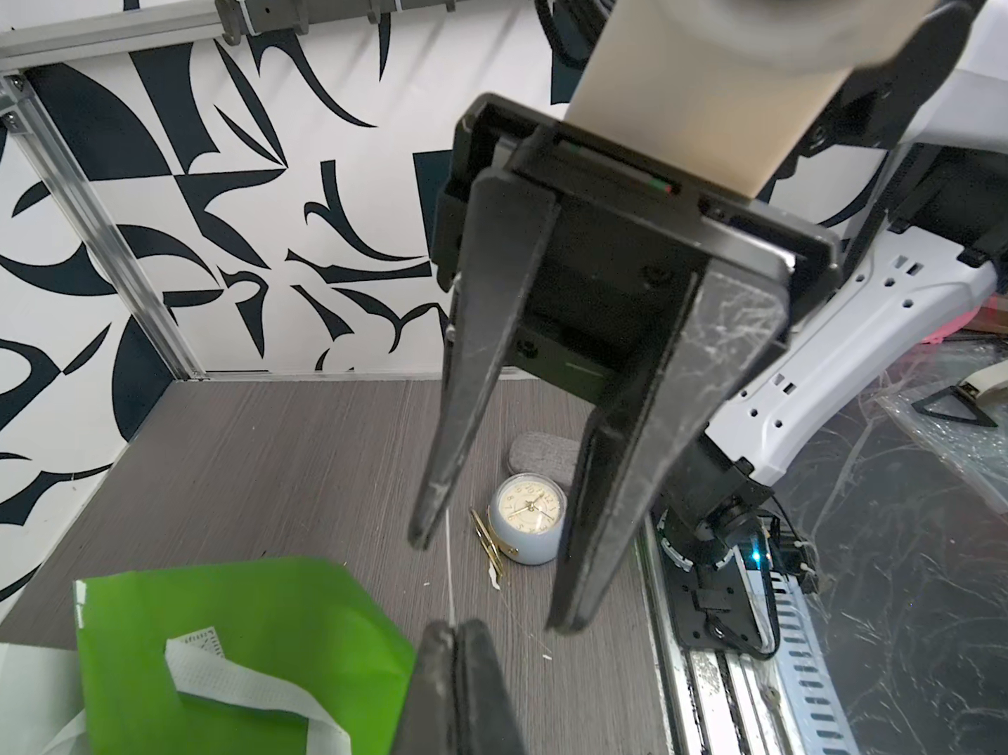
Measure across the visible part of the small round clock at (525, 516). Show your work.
Real span ≈ 9.0 cm
Endpoints: (519, 562), (531, 473)
Span in the image = sqrt((531 - 519)^2 + (562 - 473)^2) = 90 px
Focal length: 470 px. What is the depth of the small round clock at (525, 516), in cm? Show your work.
Distance = focal length * real span / span in the image = 470 * 9.0 / 90 = 47.0 cm
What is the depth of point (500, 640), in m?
0.46
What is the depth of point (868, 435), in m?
0.56
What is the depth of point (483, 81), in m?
0.52
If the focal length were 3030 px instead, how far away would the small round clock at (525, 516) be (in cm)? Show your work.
Distance = focal length * real span / span in the image = 3030 * 9.0 / 90 = 303.0 cm
